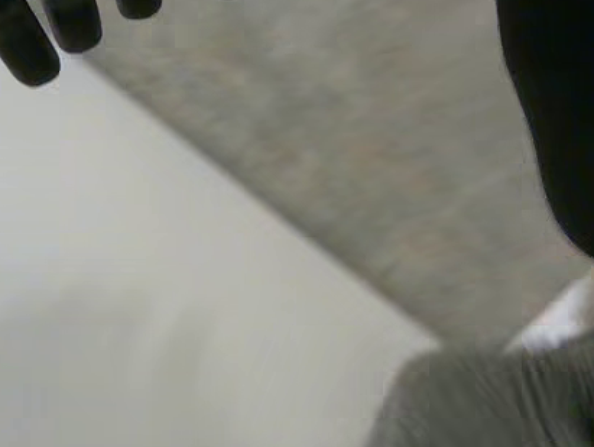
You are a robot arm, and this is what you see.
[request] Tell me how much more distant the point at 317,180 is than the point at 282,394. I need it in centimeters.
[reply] 9.3cm
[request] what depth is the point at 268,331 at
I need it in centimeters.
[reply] 46.0cm
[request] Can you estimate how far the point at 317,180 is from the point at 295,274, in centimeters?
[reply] 9.0cm
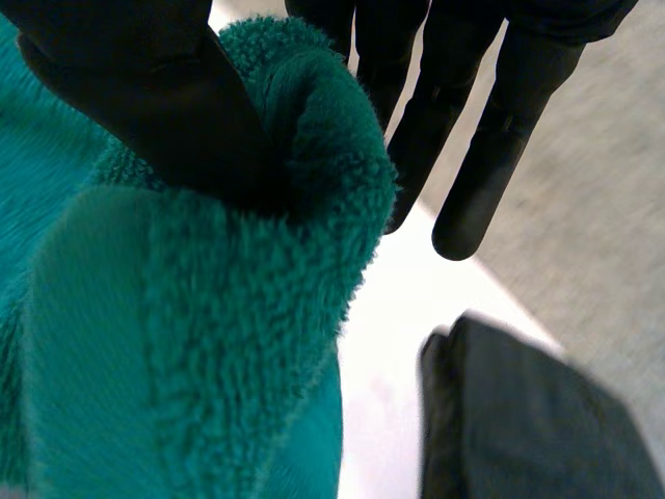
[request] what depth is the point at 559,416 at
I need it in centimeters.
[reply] 26.6cm
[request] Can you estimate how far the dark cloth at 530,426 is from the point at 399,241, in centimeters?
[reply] 27.3cm
